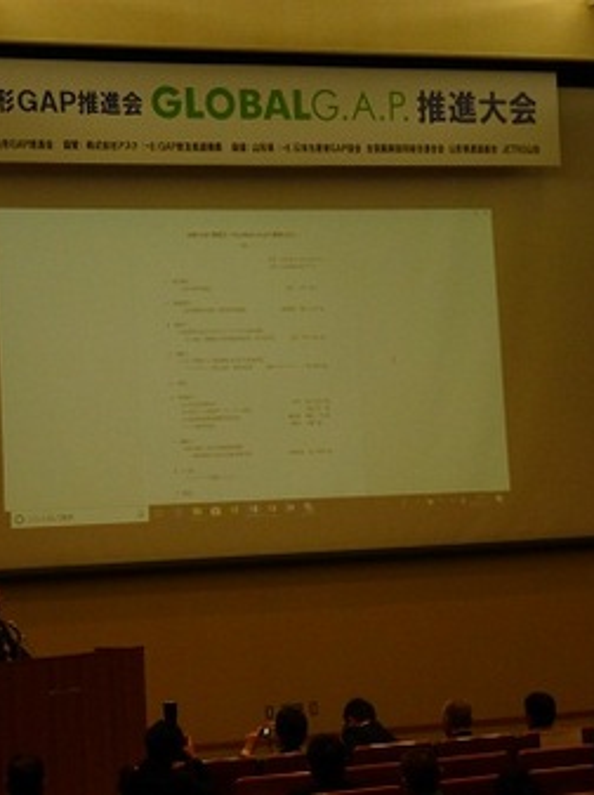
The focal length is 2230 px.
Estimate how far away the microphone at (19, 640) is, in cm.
1398.0
